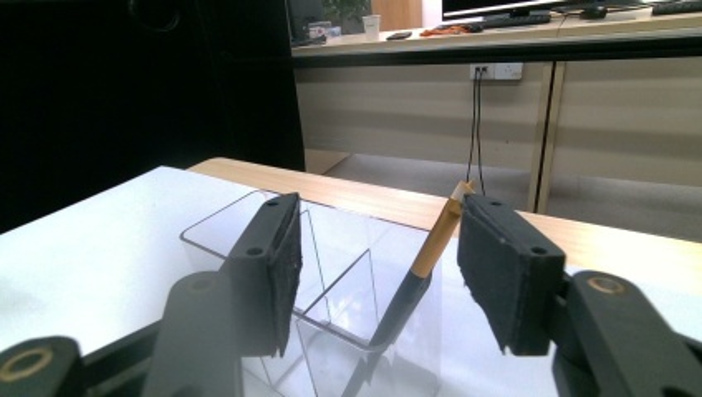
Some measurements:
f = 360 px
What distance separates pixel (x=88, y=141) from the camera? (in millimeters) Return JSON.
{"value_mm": 1228}
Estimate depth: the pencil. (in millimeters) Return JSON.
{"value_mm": 142}
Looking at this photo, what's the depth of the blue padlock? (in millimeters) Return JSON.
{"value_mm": null}
